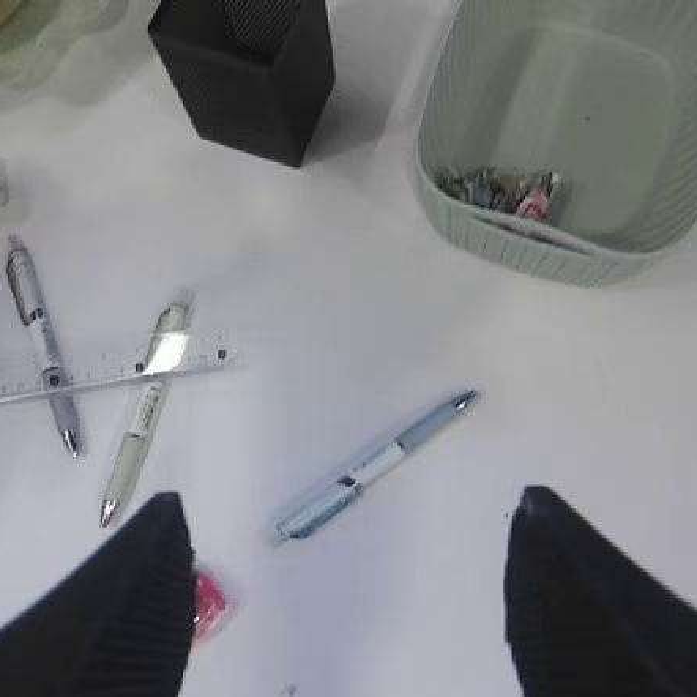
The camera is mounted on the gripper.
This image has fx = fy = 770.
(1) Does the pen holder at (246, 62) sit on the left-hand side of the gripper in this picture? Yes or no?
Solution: yes
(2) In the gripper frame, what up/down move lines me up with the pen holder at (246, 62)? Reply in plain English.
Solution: In the tool frame, the vertical correction needed to align with the pen holder at (246, 62) is 42 mm up.
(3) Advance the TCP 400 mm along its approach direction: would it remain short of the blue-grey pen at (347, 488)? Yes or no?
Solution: no
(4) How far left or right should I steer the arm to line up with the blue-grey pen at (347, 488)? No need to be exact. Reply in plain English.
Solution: The left/right displacement of the blue-grey pen at (347, 488) relative to the tool tip is 5 mm right.
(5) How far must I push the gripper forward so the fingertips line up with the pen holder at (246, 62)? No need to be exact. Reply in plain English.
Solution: The forward offset of the pen holder at (246, 62) from the gripper's fingertips along the gripper's pointing direction is 325 mm.
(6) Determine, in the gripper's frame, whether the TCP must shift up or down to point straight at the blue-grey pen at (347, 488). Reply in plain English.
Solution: In the tool frame, pointing straight at the blue-grey pen at (347, 488) requires the gripper to move down.
